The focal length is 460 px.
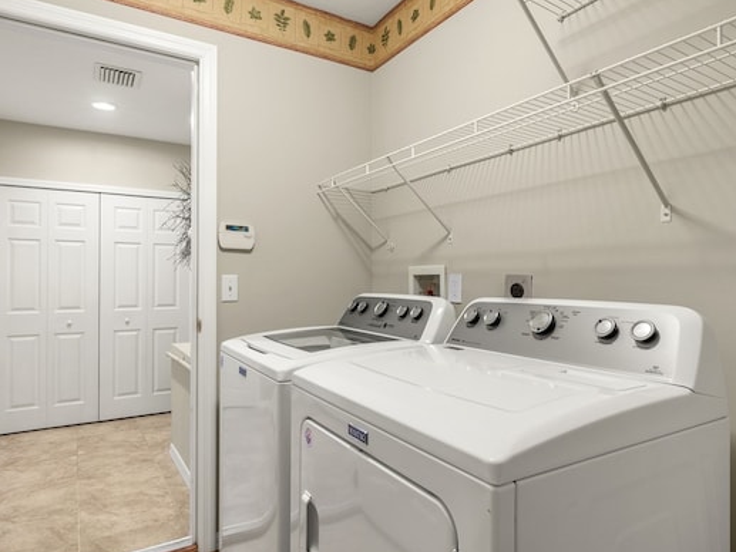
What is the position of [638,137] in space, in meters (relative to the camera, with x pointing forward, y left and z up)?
(1.28, -0.76, 0.39)

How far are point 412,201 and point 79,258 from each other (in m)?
3.22

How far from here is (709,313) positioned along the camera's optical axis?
3.68ft

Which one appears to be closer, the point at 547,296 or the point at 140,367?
the point at 547,296

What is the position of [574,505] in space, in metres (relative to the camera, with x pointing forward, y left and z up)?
(0.69, -0.31, -0.35)

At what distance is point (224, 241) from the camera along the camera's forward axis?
2049 mm

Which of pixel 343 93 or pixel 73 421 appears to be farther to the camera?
pixel 73 421

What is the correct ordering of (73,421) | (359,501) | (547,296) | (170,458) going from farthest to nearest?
(73,421) → (170,458) → (547,296) → (359,501)

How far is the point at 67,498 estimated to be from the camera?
2568mm

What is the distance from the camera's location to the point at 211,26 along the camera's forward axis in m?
2.04

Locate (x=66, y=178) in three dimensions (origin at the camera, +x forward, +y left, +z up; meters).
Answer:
(3.93, 2.52, 0.81)

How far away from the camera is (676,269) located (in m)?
1.18

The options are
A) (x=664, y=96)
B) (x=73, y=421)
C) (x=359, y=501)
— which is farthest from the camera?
(x=73, y=421)

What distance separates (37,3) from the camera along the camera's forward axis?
67.3 inches

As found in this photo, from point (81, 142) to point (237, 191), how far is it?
108 inches

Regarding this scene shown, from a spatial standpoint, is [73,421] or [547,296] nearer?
[547,296]

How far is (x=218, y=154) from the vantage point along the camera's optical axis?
2.05m

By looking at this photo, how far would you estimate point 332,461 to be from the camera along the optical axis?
0.98 meters

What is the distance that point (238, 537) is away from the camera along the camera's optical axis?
5.22 feet

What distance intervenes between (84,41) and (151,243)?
263cm

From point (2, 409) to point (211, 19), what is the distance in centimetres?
347

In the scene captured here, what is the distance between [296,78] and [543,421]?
81.2 inches

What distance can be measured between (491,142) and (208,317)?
136 centimetres
